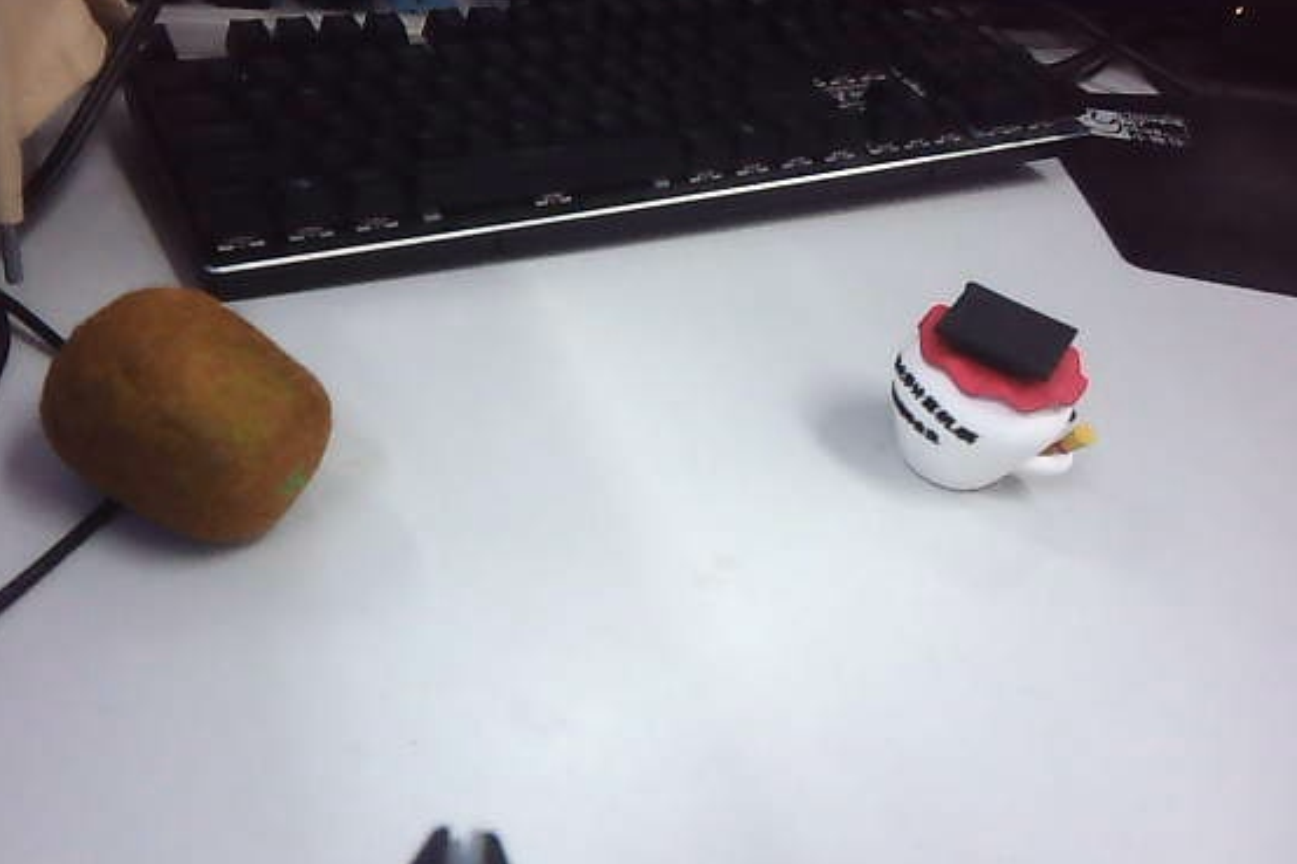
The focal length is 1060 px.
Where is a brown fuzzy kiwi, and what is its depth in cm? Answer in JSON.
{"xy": [188, 415], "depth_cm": 25.2}
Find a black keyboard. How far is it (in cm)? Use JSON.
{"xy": [572, 113], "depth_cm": 42.1}
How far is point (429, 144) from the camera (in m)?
0.39
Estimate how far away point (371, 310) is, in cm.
36.7
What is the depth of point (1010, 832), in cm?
24.8
